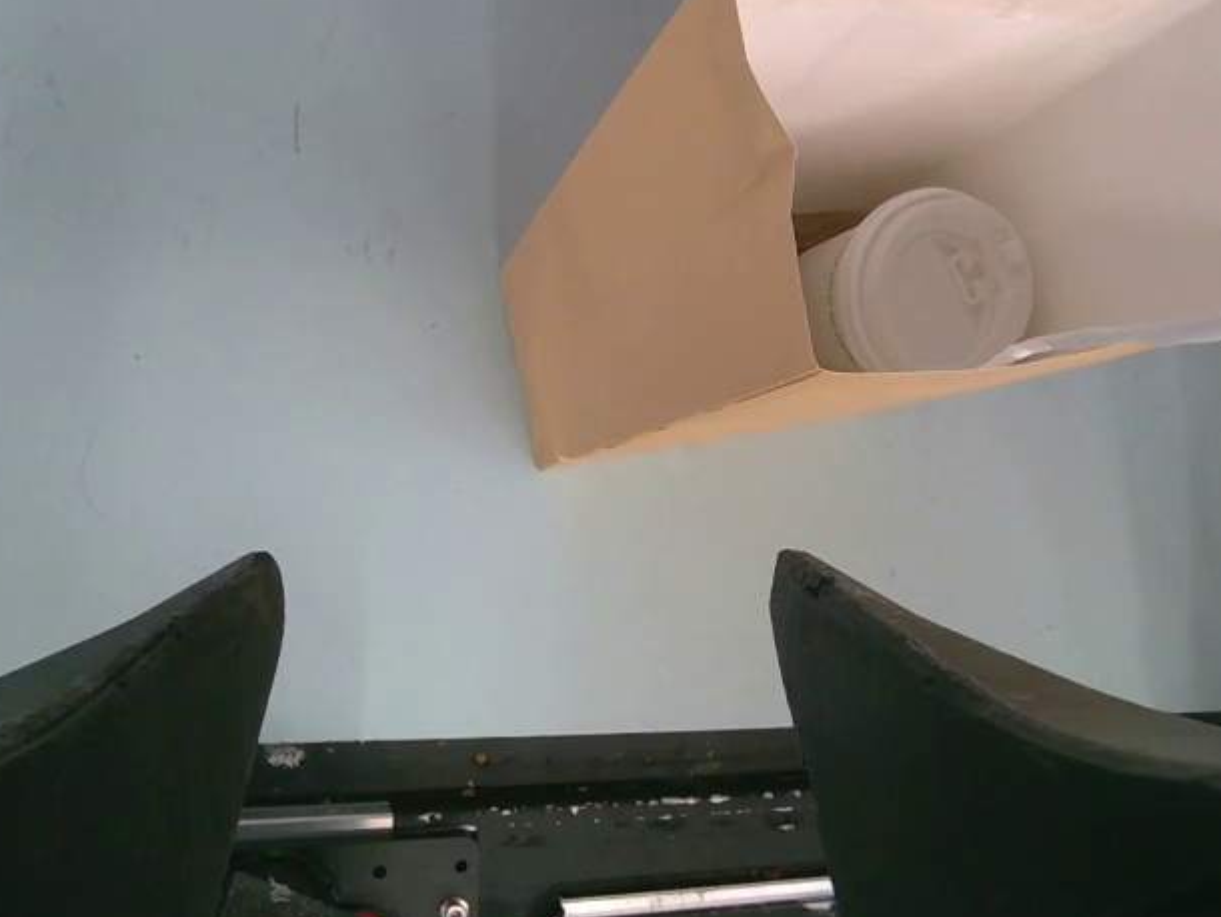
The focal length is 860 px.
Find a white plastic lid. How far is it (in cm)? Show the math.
Location: (933, 269)
Endpoints: (835, 279), (1031, 279)
Size in the image = 1031 - 835 = 196 px
Real size ≈ 8.9 cm
Depth = focal length × real size / size in the image = 860 × 8.9 / 196 = 39.1 cm
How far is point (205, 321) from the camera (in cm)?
43.1
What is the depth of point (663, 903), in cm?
46.1
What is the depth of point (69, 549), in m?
0.408
